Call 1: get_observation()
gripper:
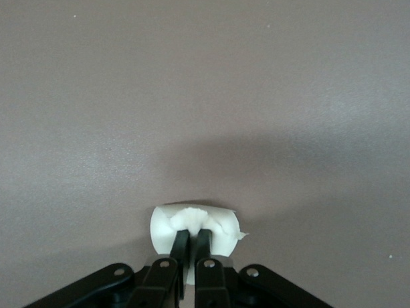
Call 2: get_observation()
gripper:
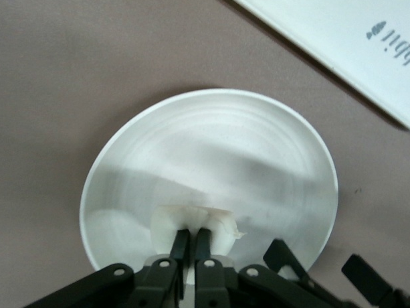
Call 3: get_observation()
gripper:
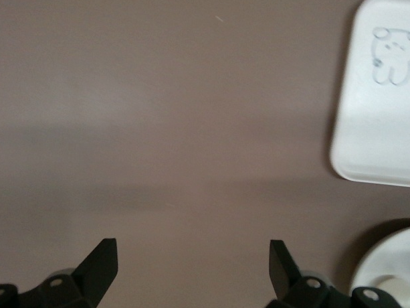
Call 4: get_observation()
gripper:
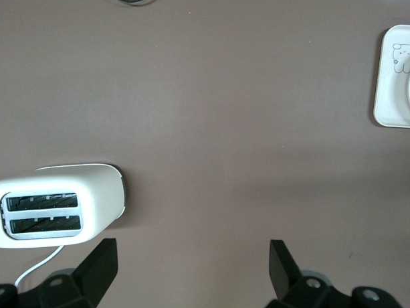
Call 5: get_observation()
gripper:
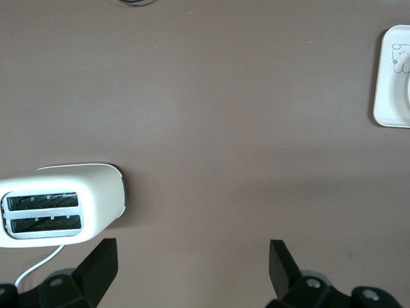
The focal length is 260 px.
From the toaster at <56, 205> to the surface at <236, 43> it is 49.6 cm.
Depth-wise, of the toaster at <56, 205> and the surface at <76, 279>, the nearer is the surface at <76, 279>.
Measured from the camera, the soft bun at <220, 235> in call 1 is 16.0 cm away.
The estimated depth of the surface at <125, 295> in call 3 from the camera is 36.8 cm.
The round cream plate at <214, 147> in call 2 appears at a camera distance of 19.9 cm.
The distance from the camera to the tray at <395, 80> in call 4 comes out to 57.5 cm.
